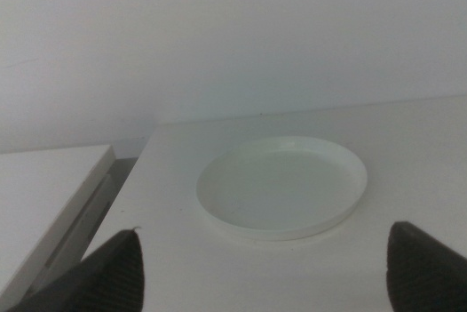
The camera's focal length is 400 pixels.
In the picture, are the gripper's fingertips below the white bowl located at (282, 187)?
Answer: yes
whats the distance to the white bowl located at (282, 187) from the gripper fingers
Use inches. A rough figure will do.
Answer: 13
